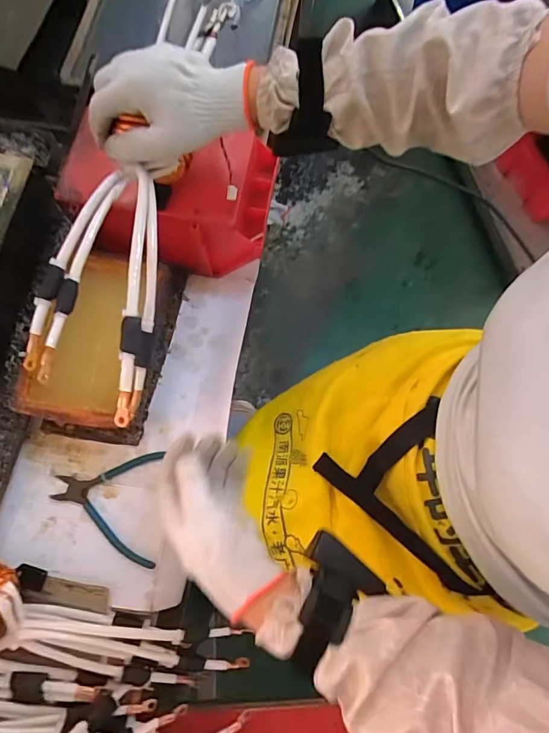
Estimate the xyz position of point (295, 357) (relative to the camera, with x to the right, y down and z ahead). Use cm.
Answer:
(7.2, -3.2, 144.0)

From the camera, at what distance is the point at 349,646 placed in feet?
0.973

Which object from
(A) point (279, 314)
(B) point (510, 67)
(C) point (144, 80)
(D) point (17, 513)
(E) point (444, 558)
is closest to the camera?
(B) point (510, 67)

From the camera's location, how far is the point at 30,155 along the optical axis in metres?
0.520

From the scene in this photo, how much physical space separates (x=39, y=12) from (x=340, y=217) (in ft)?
3.878

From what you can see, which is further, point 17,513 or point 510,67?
point 17,513

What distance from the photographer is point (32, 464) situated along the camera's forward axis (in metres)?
0.496

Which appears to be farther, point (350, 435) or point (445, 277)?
point (445, 277)

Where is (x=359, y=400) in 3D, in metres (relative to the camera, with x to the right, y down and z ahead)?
(0.103, 0.040, 0.501)

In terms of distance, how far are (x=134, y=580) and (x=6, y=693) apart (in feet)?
0.490

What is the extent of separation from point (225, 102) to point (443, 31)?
178 mm

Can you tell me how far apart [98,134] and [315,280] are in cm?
118.5

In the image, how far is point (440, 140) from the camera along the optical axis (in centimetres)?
38.0

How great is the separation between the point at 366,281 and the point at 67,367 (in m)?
1.249

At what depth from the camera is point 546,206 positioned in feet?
4.925

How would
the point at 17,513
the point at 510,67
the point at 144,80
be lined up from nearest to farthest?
1. the point at 510,67
2. the point at 144,80
3. the point at 17,513

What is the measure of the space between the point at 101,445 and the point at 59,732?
274 mm

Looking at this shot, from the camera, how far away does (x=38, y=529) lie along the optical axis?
47.4cm

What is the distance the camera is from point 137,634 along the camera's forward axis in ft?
1.380

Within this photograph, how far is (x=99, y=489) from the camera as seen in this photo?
48.5 centimetres

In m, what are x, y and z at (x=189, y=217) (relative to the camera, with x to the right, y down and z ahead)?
(-0.095, -0.166, 0.465)

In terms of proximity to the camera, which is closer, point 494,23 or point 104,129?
point 494,23

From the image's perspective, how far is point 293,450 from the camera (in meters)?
0.536
